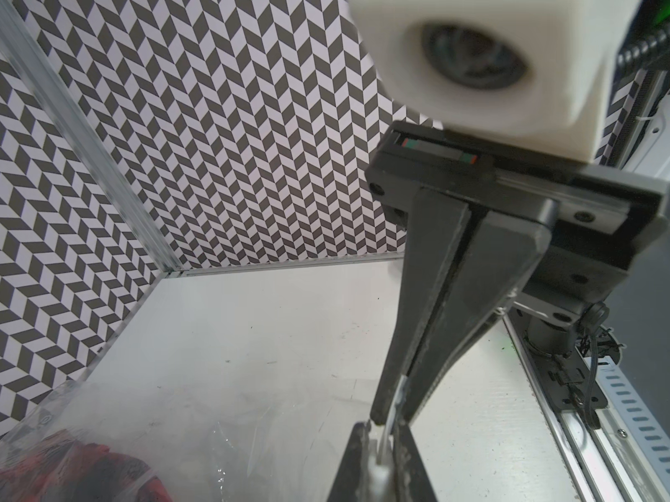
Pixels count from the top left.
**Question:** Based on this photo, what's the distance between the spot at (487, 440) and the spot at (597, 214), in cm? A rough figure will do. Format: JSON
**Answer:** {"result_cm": 34}

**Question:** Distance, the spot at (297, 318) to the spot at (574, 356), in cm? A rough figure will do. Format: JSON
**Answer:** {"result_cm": 42}

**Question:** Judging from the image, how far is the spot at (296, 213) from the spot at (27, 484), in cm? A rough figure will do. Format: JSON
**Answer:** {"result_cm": 52}

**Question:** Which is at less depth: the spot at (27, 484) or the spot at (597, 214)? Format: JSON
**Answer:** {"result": "spot at (597, 214)"}

